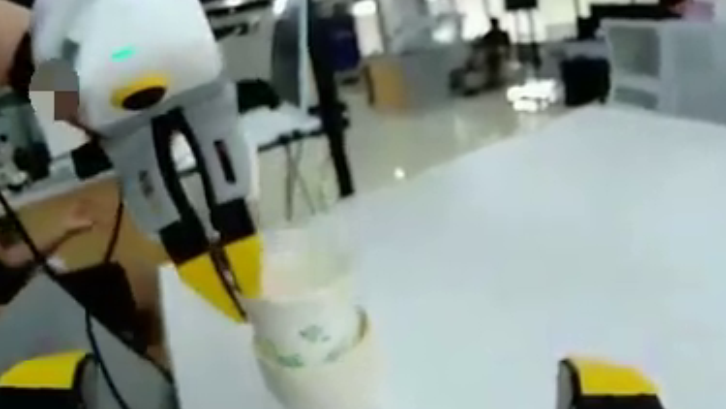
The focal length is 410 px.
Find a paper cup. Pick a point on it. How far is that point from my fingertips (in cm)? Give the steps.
Where the fingertips would meet: at (355, 350), depth ≈ 12.8 cm
Paper cup: at (304, 311), depth ≈ 20.3 cm
Forward = object depth - fingertip depth = 20.3 - 12.8 = 7.5 cm
Right of the fingertips ≈ -2.0 cm
Down from the fingertips ≈ 1.0 cm
Straight-line distance = √(forward² + right² + down²) = √(7.5² + (-2.0)² + 1.0²) = 7.8 cm
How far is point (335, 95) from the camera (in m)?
0.85
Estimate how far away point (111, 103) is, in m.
0.17
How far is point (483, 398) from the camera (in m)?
0.27
